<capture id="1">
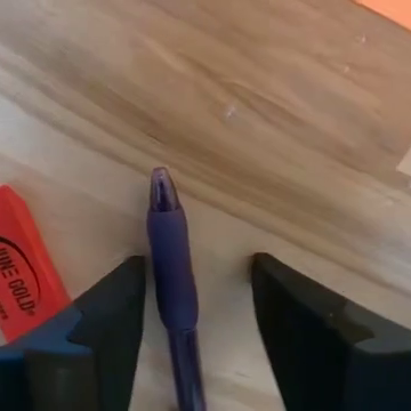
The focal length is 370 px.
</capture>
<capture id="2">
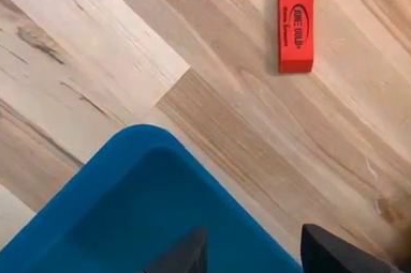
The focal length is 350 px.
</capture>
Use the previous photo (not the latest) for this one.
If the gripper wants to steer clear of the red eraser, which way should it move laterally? right
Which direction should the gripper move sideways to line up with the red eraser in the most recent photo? right
